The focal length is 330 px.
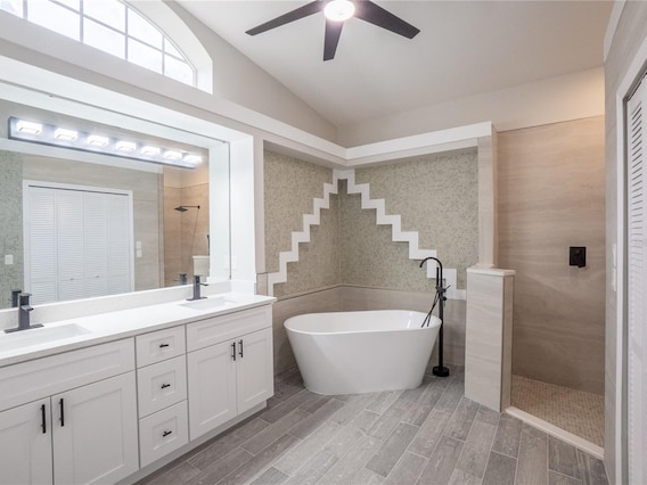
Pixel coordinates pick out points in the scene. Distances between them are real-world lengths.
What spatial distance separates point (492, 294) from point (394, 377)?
1.07 m

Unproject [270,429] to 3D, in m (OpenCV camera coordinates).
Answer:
(-0.38, 1.32, 2.31)

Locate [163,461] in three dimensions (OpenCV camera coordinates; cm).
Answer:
(-94, 129, 189)

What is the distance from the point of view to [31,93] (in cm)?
179

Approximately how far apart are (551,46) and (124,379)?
3.70 m

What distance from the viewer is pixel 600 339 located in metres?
2.87

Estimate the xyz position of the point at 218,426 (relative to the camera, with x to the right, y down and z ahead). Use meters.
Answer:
(-0.71, 1.23, 2.17)

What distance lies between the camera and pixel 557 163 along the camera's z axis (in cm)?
299

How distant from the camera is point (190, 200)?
2.76 metres

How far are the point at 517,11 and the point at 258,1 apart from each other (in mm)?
1827

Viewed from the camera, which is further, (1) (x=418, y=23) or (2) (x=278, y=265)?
(2) (x=278, y=265)

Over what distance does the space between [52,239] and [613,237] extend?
10.2 ft

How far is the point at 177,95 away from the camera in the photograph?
7.13 feet

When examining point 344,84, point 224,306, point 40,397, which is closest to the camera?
point 40,397

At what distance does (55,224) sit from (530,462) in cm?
321

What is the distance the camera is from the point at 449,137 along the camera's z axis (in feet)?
10.4

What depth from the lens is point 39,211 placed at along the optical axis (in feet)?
6.18

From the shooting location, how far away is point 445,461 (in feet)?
6.61

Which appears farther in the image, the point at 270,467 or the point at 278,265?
the point at 278,265

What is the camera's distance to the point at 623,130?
5.15 feet

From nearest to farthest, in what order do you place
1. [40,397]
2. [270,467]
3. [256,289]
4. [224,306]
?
[40,397] → [270,467] → [224,306] → [256,289]

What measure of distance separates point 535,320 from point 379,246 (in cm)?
167

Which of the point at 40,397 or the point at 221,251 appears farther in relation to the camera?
the point at 221,251
